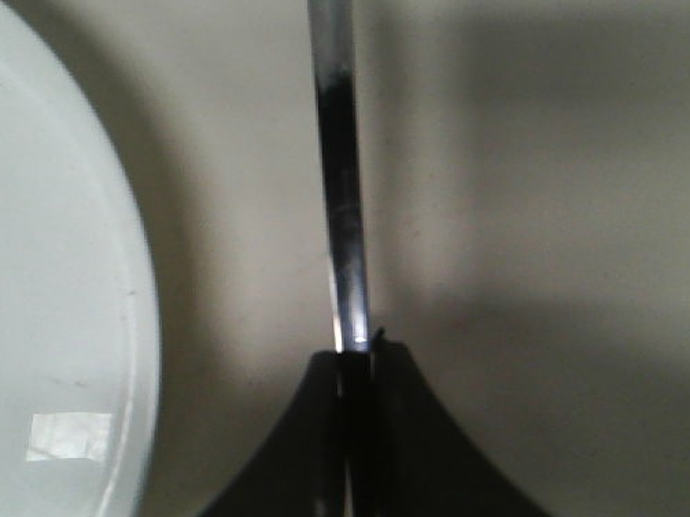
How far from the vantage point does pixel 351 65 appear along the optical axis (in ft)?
0.368

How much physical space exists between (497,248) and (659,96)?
4.5 centimetres

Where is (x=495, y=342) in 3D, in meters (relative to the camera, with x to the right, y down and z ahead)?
(0.031, 0.017, 0.138)

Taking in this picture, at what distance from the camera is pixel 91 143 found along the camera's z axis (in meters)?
0.138

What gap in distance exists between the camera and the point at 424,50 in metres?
0.142

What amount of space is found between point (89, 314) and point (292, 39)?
2.88 inches

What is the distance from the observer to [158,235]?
5.73 inches

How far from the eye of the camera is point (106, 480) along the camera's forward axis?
13.9cm

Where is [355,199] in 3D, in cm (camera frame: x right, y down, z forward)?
(0.2, -1.0, 11.8)

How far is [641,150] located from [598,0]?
33 mm

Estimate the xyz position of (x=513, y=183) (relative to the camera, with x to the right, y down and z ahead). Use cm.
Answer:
(3.5, -1.6, 13.9)

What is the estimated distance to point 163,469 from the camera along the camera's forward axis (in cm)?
14.5

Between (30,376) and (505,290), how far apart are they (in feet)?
0.334

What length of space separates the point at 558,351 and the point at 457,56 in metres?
0.064

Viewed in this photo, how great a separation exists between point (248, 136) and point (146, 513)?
0.267 ft

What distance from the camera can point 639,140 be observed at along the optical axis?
13.7 cm

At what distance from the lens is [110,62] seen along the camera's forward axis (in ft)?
0.484

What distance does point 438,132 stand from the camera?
14.1 cm
